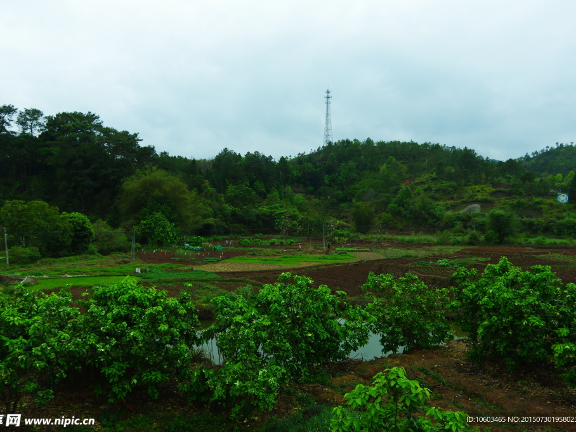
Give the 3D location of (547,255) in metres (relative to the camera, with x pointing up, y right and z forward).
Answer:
(-3.62, 23.43, 34.69)

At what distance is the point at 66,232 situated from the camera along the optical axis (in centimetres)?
3433

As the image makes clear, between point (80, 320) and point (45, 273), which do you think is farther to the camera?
point (45, 273)

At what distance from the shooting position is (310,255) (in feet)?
126

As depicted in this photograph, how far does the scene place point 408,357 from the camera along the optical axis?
10318 mm

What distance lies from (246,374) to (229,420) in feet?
4.25

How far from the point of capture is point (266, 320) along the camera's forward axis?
7298 millimetres

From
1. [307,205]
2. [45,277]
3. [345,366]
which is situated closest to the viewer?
[345,366]

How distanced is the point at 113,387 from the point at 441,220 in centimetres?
6510

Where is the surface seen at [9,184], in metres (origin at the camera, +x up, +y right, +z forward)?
(4.92, -44.24, 60.58)

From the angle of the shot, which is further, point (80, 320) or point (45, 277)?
point (45, 277)

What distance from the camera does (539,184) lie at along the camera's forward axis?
70.6 m

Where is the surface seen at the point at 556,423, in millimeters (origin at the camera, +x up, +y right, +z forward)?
(-3598, 4656, 6667)

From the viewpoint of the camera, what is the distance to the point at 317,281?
23.4 m

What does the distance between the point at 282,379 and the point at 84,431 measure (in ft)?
11.3

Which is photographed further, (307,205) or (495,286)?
(307,205)

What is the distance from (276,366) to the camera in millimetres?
6541

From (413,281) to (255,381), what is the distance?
6.63 meters

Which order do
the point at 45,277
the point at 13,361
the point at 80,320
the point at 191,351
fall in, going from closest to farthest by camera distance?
the point at 13,361 → the point at 80,320 → the point at 191,351 → the point at 45,277

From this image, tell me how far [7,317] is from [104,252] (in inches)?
1388

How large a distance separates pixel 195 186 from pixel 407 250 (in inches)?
1639

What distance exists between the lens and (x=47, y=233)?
33264 millimetres

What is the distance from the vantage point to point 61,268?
2773 cm
